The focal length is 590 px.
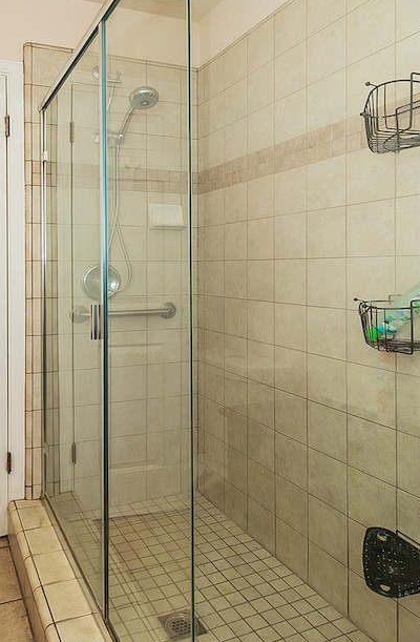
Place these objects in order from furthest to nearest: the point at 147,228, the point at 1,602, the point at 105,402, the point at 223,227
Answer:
the point at 1,602 → the point at 105,402 → the point at 147,228 → the point at 223,227

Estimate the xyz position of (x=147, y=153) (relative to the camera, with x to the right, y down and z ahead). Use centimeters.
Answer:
(-15, -41, 139)

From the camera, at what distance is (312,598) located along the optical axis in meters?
1.37

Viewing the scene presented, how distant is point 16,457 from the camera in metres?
2.62

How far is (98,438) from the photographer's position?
188 centimetres

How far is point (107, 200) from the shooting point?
1699 mm

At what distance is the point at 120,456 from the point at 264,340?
0.64 m

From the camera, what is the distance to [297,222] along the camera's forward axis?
50.2 inches

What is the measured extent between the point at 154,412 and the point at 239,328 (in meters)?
0.34

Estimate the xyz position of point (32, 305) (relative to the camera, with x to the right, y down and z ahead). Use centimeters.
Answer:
(-80, -7, 259)

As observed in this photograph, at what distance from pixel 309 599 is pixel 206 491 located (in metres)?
0.36

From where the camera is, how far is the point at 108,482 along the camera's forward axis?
69.8 inches

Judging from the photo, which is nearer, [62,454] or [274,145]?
[274,145]

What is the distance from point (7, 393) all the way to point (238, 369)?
163 cm

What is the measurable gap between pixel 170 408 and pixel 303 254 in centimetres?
45

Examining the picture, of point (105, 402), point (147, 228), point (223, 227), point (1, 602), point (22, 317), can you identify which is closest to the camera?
point (223, 227)

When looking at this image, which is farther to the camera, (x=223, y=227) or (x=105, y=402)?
(x=105, y=402)

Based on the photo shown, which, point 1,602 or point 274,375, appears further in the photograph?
point 1,602

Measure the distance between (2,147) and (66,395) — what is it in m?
1.10

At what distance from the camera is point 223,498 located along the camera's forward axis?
1271 millimetres

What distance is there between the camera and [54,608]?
1873 mm

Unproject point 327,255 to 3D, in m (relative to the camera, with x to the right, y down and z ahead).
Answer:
(0.26, -0.15, 1.31)

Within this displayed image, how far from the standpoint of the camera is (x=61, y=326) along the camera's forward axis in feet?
7.68
